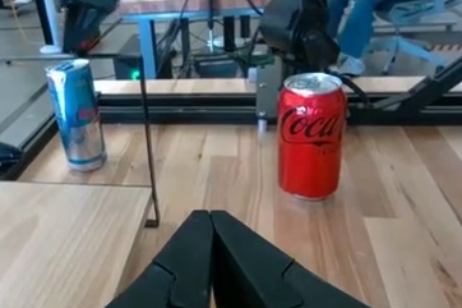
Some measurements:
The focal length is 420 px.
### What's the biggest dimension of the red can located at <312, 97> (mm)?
129 millimeters

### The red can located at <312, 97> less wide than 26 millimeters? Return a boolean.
false

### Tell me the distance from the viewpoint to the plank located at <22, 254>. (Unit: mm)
342 millimeters

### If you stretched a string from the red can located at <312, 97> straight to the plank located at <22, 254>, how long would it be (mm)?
291 millimeters

